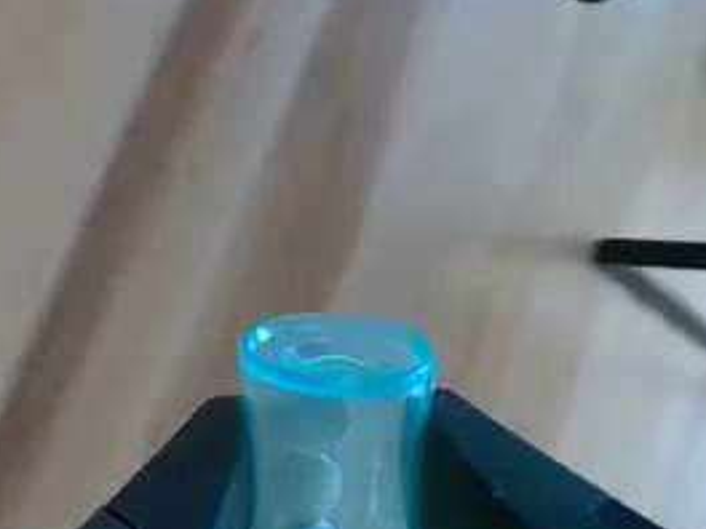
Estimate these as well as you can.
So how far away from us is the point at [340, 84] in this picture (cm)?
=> 28 centimetres
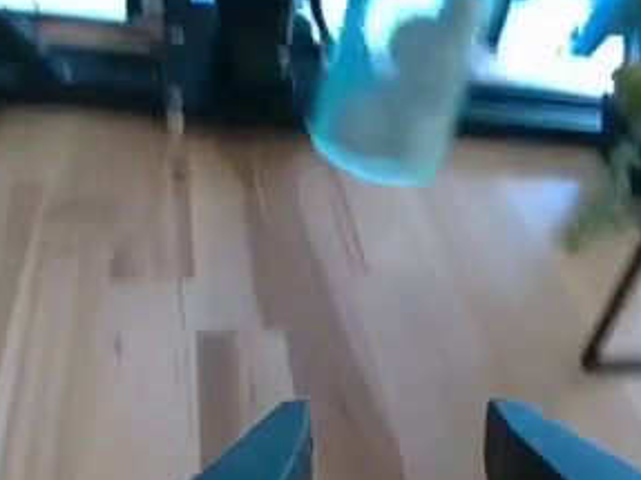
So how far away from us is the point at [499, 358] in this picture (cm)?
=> 38 centimetres
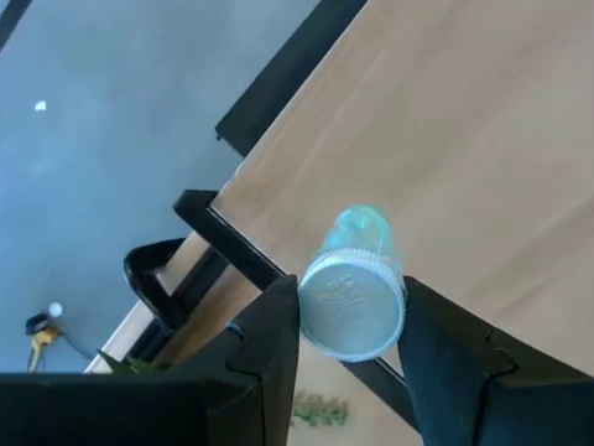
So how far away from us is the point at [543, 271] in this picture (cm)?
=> 17 centimetres
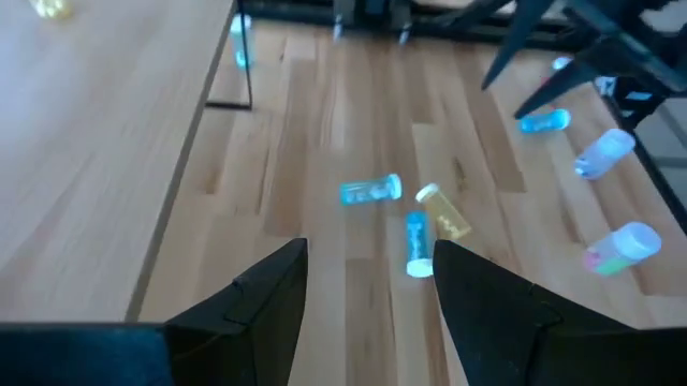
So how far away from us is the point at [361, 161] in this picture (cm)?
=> 41 centimetres
